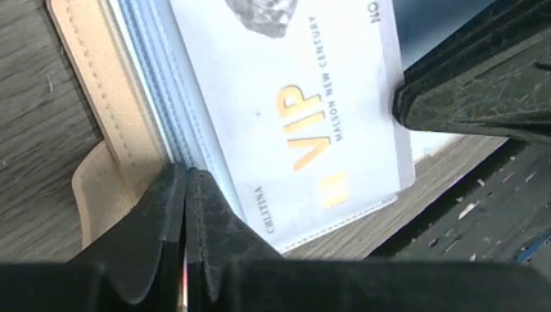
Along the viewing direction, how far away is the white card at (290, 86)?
5.8 inches.
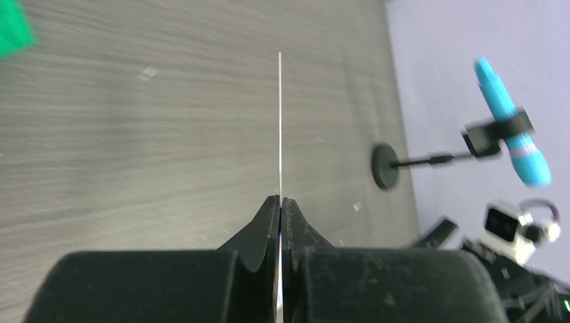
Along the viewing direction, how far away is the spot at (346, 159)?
23.7 inches.
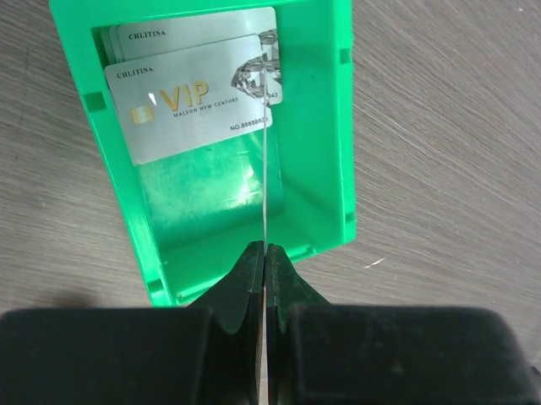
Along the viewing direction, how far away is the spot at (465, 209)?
15.3 inches.
